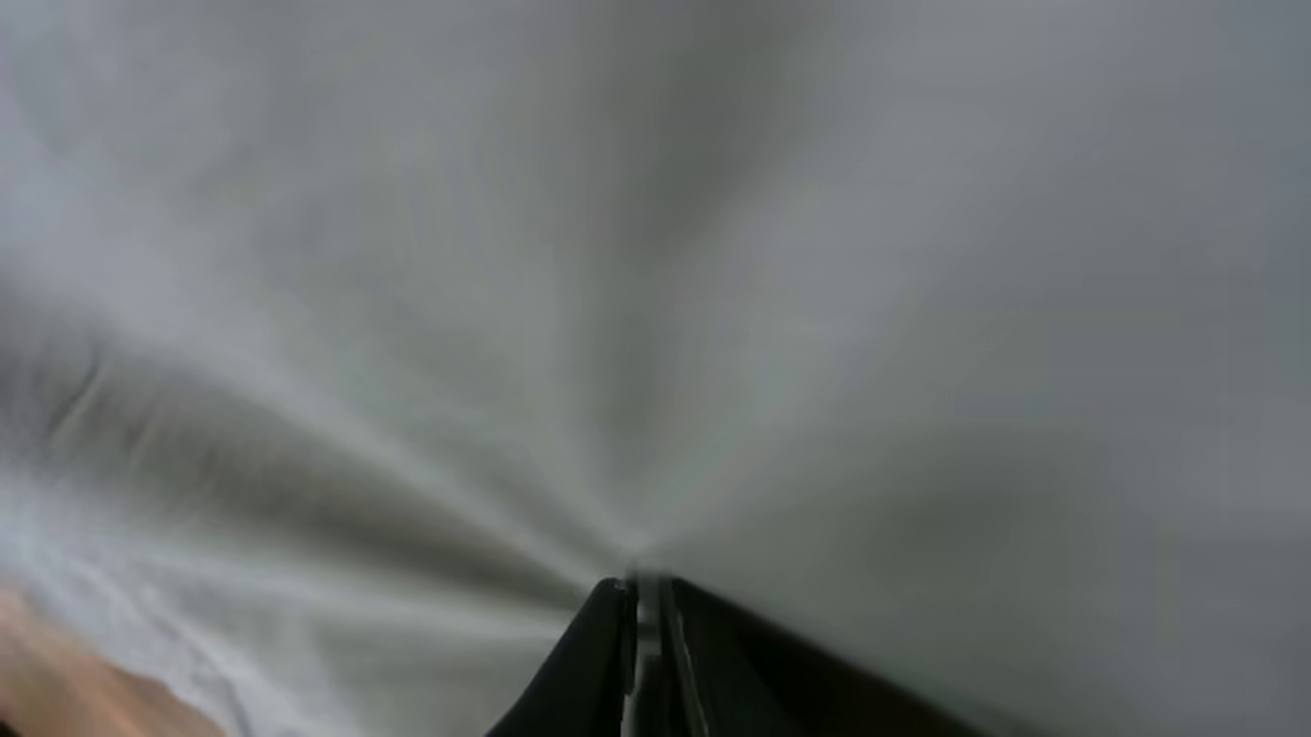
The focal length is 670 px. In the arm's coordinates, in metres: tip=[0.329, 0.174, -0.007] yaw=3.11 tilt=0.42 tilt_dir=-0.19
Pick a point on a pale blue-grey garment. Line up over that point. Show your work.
Pale blue-grey garment: pixel (781, 297)
Where the gripper would land: (662, 588)
Error right in the image ~ 0.015 m
Error up in the image ~ 0.046 m
Image right, in the arm's axes = (cos(yaw), sin(yaw)) = (cos(3.11), sin(3.11)) = (-1.000, 0.032)
Image up, in the arm's axes = (-sin(yaw), cos(yaw)) = (-0.032, -1.000)
Move = error right * image right + error up * image up = 0.015 * (-1.000, 0.032) + 0.046 * (-0.032, -1.000) = (-0.016, -0.046) m
Goal = tip + move = (0.329, 0.174) + (-0.016, -0.046) = (0.313, 0.128) m
Length of the move = sqrt((-0.016)**2 + (-0.046)**2) = 0.049 m
Already lined up (within 0.02 m)? 0.049 >= 0.02, so no
